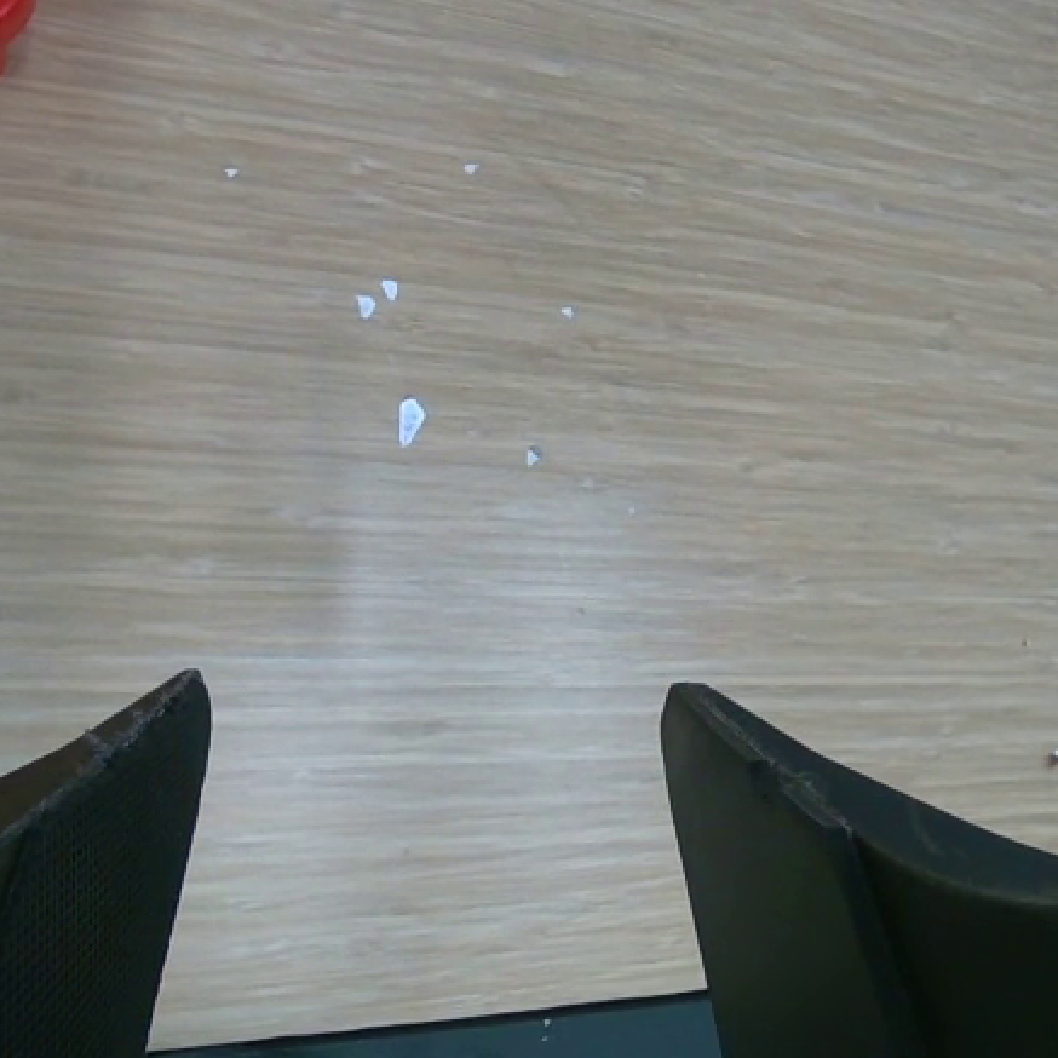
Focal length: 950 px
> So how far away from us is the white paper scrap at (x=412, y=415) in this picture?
~0.330 metres
